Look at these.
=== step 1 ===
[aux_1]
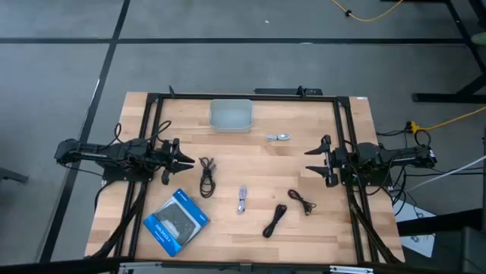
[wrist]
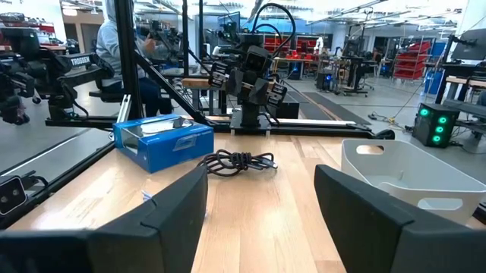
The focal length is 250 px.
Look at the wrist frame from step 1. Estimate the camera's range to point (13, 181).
0.36 metres
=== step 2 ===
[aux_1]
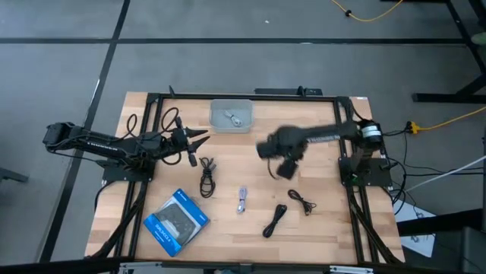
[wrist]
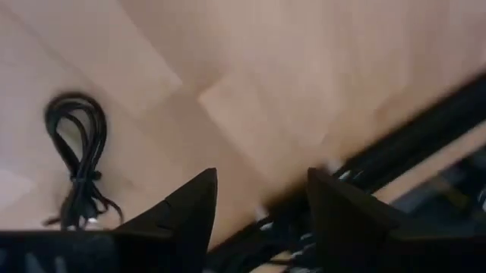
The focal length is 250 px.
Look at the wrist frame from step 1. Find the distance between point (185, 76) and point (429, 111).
2.94 metres
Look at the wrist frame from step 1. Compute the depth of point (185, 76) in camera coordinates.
2.20 metres
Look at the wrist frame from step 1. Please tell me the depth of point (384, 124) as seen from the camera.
3.54 metres
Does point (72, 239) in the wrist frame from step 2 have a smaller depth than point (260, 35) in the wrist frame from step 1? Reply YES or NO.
YES
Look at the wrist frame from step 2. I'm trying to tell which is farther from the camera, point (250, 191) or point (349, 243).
point (250, 191)
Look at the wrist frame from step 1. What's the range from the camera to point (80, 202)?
0.40 metres
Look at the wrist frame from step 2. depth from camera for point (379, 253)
0.06 metres
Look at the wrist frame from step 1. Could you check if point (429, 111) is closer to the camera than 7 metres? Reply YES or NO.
YES
